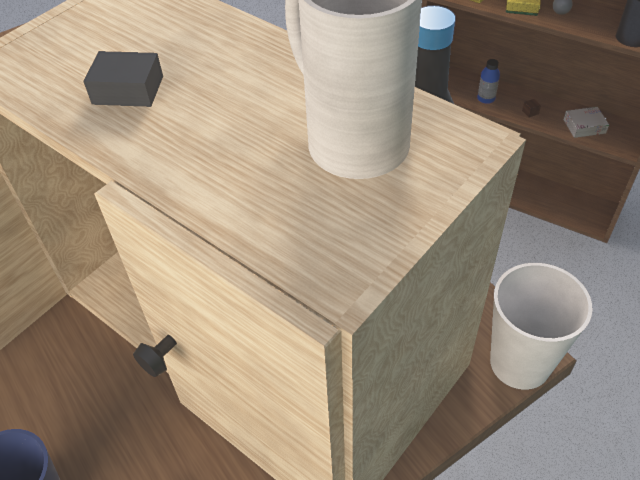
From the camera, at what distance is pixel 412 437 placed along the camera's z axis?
610mm

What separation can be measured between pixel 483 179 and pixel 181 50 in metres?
0.248

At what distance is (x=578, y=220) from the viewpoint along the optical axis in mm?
1975

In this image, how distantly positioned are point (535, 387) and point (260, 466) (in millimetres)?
260

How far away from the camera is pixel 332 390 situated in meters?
0.395

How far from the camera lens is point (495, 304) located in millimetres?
582

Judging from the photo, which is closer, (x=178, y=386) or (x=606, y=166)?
(x=178, y=386)

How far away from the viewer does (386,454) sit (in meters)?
0.558

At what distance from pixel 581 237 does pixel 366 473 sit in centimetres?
159.0

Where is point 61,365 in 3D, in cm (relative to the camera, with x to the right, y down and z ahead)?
(-25.1, 12.2, 67.9)

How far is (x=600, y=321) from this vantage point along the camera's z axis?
1.774 metres

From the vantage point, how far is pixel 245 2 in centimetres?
278.6

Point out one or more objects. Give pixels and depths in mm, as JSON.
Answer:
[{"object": "block", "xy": [124, 78], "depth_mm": 470}]

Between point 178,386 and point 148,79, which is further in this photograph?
point 178,386

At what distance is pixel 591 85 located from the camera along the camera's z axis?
179.6cm

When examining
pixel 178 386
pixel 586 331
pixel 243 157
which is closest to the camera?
pixel 243 157

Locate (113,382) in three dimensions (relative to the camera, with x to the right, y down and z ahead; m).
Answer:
(-0.196, 0.136, 0.665)

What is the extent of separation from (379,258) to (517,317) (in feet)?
1.021
